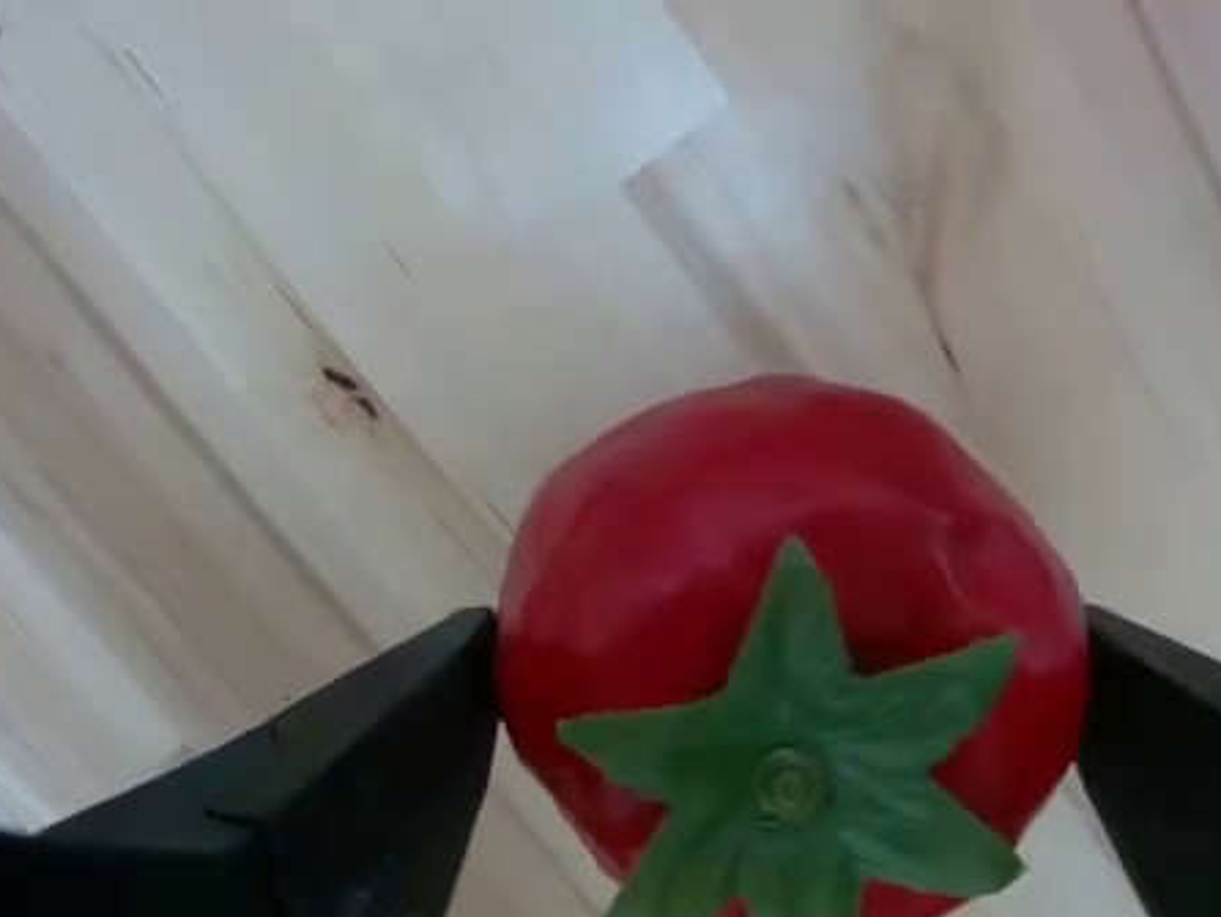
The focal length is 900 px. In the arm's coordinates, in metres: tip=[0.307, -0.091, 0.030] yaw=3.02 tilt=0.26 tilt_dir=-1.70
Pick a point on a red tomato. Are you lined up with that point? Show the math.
Red tomato: at (787, 672)
Going straight down, the gripper lands at: (781, 649)
Offset right in the image ≈ -0.003 m
Offset up in the image ≈ 0.006 m (as if seen from straight overhead; perspective puts the point's pixel below the landing spot)
Image right, in the arm's axes = (cos(yaw), sin(yaw)) = (cos(3.02), sin(3.02)) = (-0.993, 0.121)
Image up, in the arm's axes = (-sin(yaw), cos(yaw)) = (-0.121, -0.993)
Move = offset right × image right + offset up × image up = -0.003 × (-0.993, 0.121) + 0.006 × (-0.121, -0.993) = (0.002, -0.006) m
New position = tip + move = (0.307, -0.091) + (0.002, -0.006) = (0.309, -0.097) m
Distance to move = √(0.002² + (-0.006)²) = 0.006 m
Lined up (within 0.02 m)? 0.006 < 0.02, so yes
